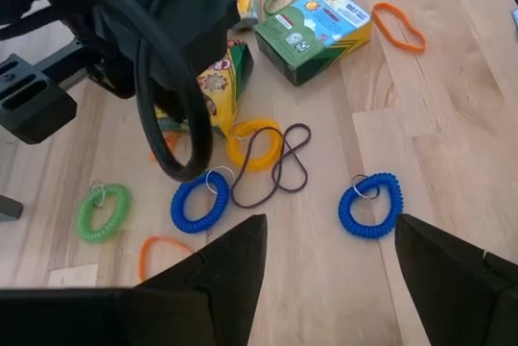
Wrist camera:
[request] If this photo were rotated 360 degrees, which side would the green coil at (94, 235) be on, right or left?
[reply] left
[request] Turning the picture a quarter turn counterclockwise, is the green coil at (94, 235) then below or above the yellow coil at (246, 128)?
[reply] below
